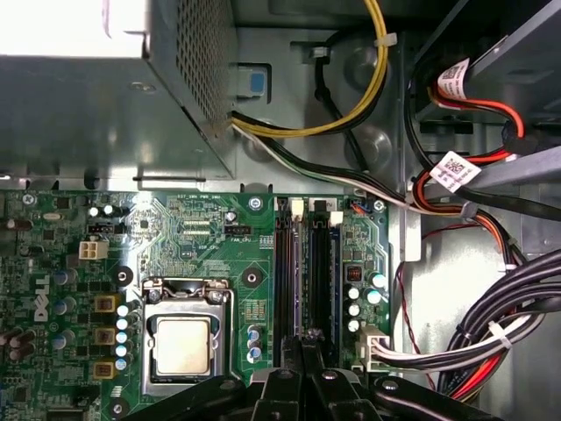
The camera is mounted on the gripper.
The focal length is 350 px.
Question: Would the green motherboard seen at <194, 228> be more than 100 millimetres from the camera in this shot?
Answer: yes

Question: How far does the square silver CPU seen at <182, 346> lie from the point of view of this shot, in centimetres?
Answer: approximately 19.4 centimetres

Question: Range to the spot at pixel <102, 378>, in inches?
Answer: approximately 7.7 inches

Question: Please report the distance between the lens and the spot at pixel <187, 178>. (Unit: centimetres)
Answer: approximately 20.7 centimetres

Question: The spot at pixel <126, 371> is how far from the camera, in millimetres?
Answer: approximately 197 millimetres

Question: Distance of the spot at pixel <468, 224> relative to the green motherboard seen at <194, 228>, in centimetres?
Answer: approximately 17.0 centimetres

